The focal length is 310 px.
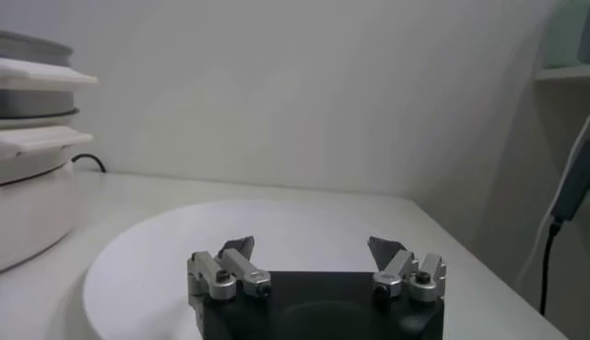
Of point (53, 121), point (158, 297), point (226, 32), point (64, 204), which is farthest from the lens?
point (226, 32)

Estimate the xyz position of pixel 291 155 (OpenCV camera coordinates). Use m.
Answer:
(-0.014, -0.038, 0.647)

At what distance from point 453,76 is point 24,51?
667 millimetres

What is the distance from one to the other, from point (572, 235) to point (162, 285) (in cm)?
87.0

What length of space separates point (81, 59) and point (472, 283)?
75.2 centimetres

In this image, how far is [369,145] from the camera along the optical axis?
65.0cm

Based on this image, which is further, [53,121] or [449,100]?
[449,100]

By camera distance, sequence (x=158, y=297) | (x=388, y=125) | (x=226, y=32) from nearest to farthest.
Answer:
(x=158, y=297)
(x=226, y=32)
(x=388, y=125)

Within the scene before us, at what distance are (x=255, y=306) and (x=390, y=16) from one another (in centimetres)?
60.6

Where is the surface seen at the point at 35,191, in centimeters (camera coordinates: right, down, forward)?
(-26.0, 1.8, 29.9)

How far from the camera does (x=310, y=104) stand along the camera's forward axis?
621 mm

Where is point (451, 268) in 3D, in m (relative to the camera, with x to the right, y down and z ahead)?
(0.193, 0.119, 0.383)

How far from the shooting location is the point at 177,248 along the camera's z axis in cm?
33.6

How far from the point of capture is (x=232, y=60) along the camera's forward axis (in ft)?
1.95

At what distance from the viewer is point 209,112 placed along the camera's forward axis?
617mm

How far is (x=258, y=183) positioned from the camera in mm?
656

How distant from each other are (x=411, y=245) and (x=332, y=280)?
32.2 centimetres

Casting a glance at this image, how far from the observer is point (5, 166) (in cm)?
26.8

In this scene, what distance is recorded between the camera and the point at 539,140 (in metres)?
0.67

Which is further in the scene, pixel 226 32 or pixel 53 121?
pixel 226 32

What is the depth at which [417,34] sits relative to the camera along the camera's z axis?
1.949 feet

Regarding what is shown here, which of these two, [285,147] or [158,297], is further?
[285,147]

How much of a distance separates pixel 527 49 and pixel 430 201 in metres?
0.36
